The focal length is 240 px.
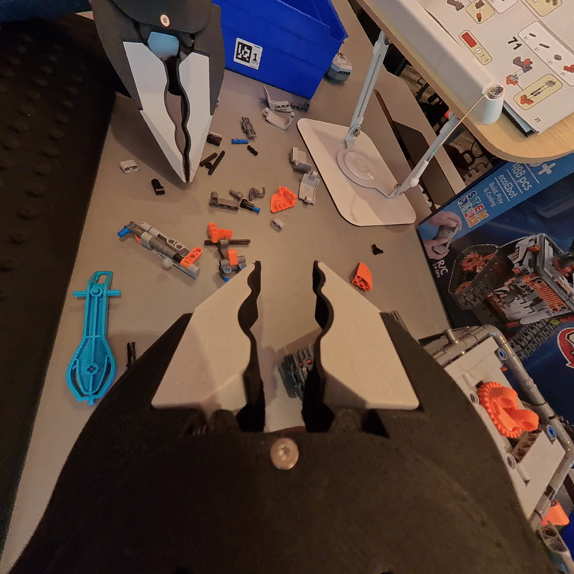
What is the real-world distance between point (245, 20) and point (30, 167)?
1.153 feet

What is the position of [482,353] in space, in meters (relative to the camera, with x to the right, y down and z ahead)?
(0.122, 0.041, 0.151)

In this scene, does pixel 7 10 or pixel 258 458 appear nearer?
pixel 258 458

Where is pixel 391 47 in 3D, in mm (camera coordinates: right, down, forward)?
(922, -2103, 2119)

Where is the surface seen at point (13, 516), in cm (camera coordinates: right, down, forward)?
(-14.7, 12.4, 13.0)

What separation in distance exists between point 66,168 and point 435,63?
36.2cm

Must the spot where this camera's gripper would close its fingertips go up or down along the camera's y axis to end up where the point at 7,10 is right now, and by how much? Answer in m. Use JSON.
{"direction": "up", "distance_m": 0.254}

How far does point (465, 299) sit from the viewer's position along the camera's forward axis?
31.5 centimetres

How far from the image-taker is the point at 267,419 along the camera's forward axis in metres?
0.197

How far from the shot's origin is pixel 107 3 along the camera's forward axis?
0.164 m

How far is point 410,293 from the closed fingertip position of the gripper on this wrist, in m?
0.245

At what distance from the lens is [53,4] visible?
0.767 ft

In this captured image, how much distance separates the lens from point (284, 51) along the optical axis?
15.00 inches

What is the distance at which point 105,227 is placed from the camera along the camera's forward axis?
8.42 inches

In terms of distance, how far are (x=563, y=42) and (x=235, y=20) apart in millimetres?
377

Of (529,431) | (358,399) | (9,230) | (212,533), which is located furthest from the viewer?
(9,230)

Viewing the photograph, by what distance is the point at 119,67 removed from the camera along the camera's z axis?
0.595 ft

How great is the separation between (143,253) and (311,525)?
0.232 m

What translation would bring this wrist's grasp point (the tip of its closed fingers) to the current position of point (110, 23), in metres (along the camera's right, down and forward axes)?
(-0.124, -0.170, 0.016)

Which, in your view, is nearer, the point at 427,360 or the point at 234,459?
the point at 234,459

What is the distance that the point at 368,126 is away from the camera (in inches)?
19.78

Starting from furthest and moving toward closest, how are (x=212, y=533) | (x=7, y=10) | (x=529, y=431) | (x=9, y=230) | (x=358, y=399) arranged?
(x=7, y=10)
(x=9, y=230)
(x=529, y=431)
(x=358, y=399)
(x=212, y=533)

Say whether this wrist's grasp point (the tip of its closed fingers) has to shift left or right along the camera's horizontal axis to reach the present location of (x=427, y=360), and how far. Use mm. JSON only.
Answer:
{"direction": "right", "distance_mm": 43}

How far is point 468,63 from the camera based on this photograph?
221 millimetres

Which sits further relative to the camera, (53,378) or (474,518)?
(53,378)

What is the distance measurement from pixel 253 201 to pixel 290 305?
0.138 metres

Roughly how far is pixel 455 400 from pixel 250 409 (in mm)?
164
